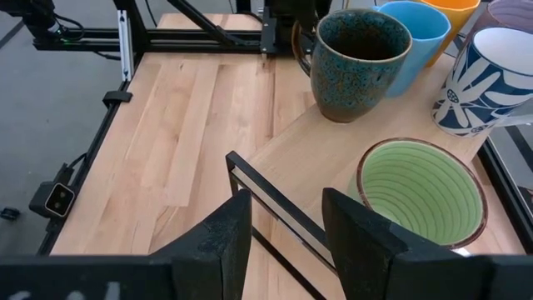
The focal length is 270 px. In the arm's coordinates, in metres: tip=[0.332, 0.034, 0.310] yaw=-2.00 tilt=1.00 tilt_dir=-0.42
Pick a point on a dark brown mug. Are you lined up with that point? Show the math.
Dark brown mug: at (359, 62)
Where the gripper would land if it went straight down: below the picture
Offset right in the picture ≈ 0.082 m
Offset up in the picture ≈ 0.177 m
Picture right, in the arm's axes = (cos(yaw), sin(yaw)) = (cos(-2.00), sin(-2.00)) = (-0.416, -0.909)
Picture up, in the arm's axes = (-sin(yaw), cos(yaw)) = (0.909, -0.416)
Move = offset right × picture right + offset up × picture up = 0.082 × (-0.416, -0.909) + 0.177 × (0.909, -0.416) = (0.127, -0.148) m
New position = tip + move = (0.332, 0.034) + (0.127, -0.148) = (0.459, -0.114) m
Distance to move = √(0.127² + (-0.148)²) = 0.195 m
Lined up (within 0.02 m)? 0.195 ≥ 0.02, so no
